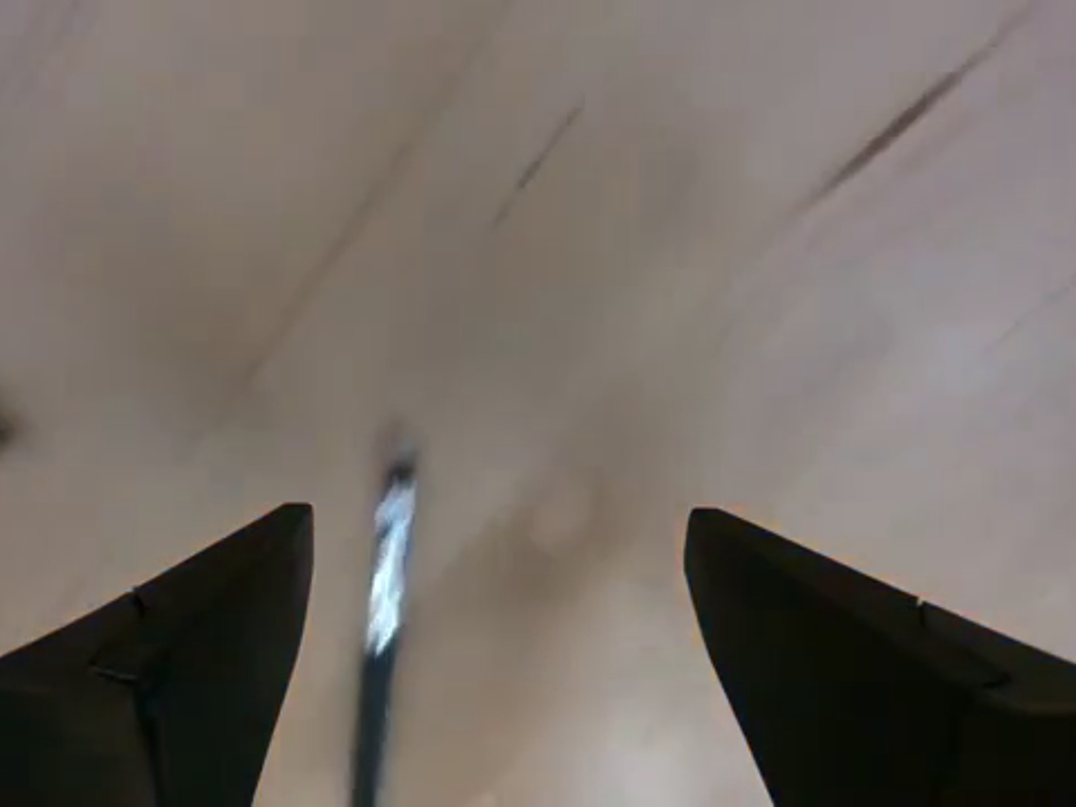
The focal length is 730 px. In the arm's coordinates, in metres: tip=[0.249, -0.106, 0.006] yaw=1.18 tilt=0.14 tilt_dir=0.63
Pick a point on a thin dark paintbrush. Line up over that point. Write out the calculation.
Thin dark paintbrush: at (386, 588)
Spot straight below the gripper: (478, 483)
Offset right in the picture ≈ -0.017 m
Offset up in the picture ≈ -0.021 m
Picture right, in the arm's axes = (cos(yaw), sin(yaw)) = (cos(1.18), sin(1.18)) = (0.381, 0.925)
Picture up, in the arm's axes = (-sin(yaw), cos(yaw)) = (-0.925, 0.381)
Move = offset right × picture right + offset up × picture up = -0.017 × (0.381, 0.925) + (-0.021) × (-0.925, 0.381) = (0.013, -0.024) m
Target = tip + move = (0.249, -0.106) + (0.013, -0.024) = (0.262, -0.130) m
Distance to move = √(0.013² + (-0.024)²) = 0.027 m
Lined up before moving (within 0.02 m)? 0.027 ≥ 0.02, so no
